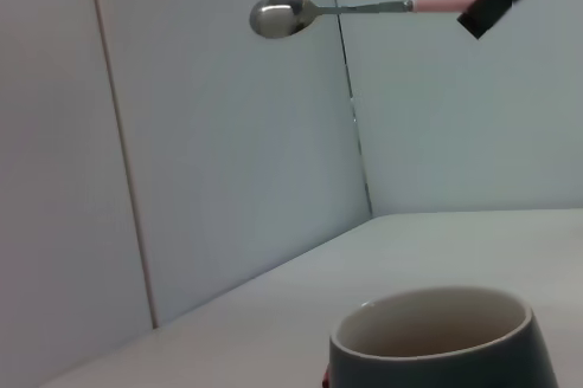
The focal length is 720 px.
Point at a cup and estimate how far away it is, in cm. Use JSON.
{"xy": [440, 338], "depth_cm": 29.7}
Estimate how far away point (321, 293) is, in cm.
64.8
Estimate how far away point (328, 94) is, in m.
0.897
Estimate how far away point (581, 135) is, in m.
0.787
